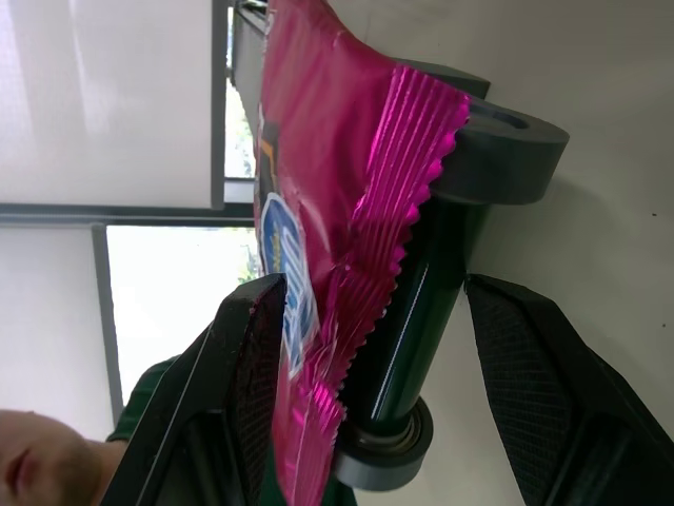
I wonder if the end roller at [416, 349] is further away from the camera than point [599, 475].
yes

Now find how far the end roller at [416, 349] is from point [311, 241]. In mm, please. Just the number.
36

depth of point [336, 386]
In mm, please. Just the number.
102

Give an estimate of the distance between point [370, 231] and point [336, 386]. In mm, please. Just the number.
45

